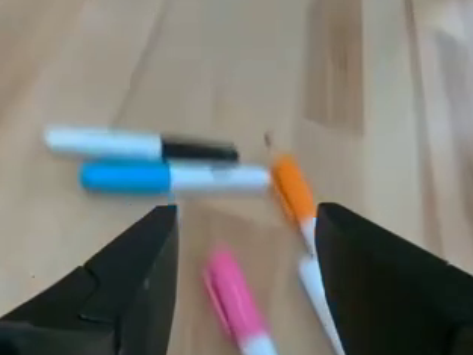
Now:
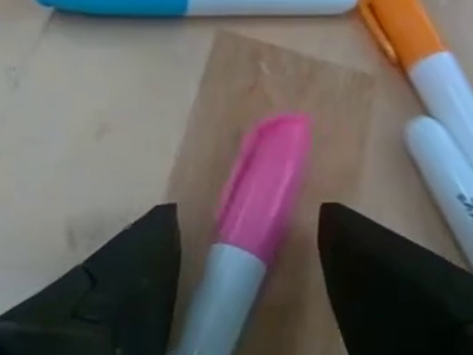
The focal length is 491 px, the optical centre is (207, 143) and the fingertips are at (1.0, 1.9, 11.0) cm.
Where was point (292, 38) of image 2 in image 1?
[231, 206]
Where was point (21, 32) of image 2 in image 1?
[69, 203]
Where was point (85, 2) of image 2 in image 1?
[110, 185]
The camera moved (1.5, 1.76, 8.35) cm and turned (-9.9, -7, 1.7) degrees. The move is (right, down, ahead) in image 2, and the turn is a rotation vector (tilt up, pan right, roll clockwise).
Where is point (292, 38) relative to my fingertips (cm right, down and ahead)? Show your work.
In image 1: (231, 206)
Lens distortion: small
Corrected for the turn = (231, 206) rotated by (9.9, 7, -1.7) degrees = (292, 119)
Parallax in y = 119 − 38 = 81 px
Pixels from centre = 119 − 143 = -24 px
Depth = (focal length × move down − pixels from centre × move ahead) ÷ parallax = (491 × 1.76 − (-24) × 8.35) ÷ 81 = (864.16 − (-200.4)) ÷ 81 = 1064.56 ÷ 81 = 13.1 cm
Right of the camera = (x − centre x) × depth ÷ focal length = (292 − 207) × 13.1 ÷ 491 = 2.3 cm
Down from the camera = (y − centre y) × depth ÷ focal length = (38 − 143) × 13.1 ÷ 491 = -2.8 cm
From the fingertips = (right, down, depth) − fingertips = (2.3, -2.8, 13.1) − (1.0, 1.9, 11.0) = (1.3, -4.7, 2.1) cm
Between the fingers? no
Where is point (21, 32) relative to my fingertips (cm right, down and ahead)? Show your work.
In image 1: (69, 203)
Lens distortion: small
Corrected for the turn = (69, 203) rotated by (9.9, 7, -1.7) degrees = (133, 120)
Parallax in x = 133 − 21 = 112 px
Pixels from centre = 133 − 207 = -74 px
Depth = (focal length × move right − pixels from centre × move ahead) ÷ parallax = (491 × 1.5 − (-74) × 8.35) ÷ 112 = (736.5 − (-617.9)) ÷ 112 = 1354.4 ÷ 112 = 12.1 cm
Right of the camera = (x − centre x) × depth ÷ focal length = (21 − 207) × 12.1 ÷ 491 = -4.6 cm
Down from the camera = (y − centre y) × depth ÷ focal length = (32 − 143) × 12.1 ÷ 491 = -2.7 cm
From the fingertips = (right, down, depth) − fingertips = (-4.6, -2.7, 12.1) − (1.0, 1.9, 11.0) = (-5.6, -4.6, 1.1) cm
Between the fingers? no
